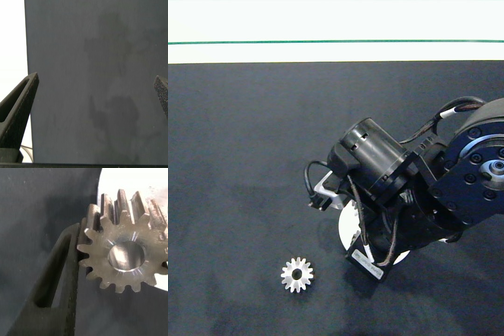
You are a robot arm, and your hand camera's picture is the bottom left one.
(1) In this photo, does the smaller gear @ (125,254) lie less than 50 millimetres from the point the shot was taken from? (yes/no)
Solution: no
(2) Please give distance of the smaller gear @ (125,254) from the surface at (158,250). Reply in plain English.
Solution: About 15 millimetres apart.
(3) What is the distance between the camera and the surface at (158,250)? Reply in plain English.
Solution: About 100 millimetres.
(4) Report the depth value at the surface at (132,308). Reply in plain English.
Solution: 202 millimetres or so.
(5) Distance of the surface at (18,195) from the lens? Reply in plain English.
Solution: Its depth is about 168 millimetres.
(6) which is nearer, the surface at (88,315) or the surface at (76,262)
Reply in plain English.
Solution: The surface at (76,262) is nearer.
